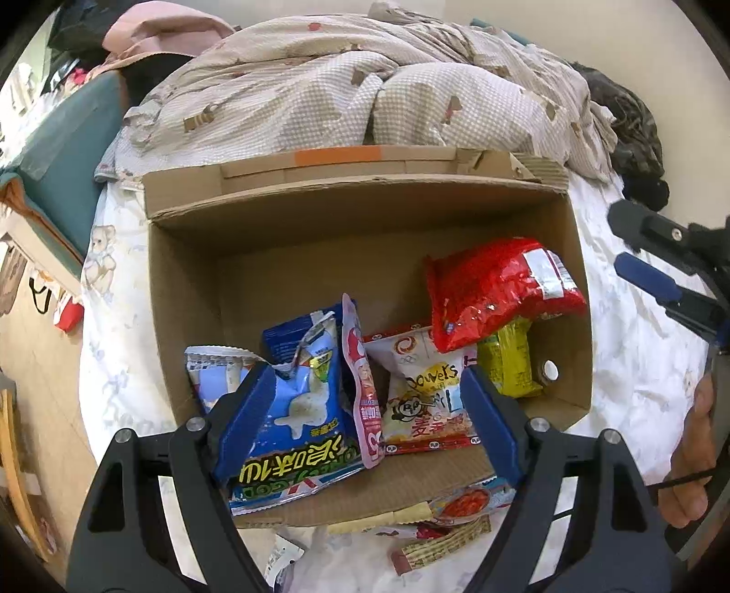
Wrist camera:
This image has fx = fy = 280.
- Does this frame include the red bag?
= yes
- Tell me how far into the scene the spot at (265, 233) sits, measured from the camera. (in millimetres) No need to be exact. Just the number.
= 179
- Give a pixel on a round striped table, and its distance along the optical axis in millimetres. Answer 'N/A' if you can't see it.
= N/A
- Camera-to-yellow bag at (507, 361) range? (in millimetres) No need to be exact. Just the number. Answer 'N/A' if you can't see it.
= 200
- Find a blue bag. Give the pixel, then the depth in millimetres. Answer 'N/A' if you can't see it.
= (292, 411), 128 mm
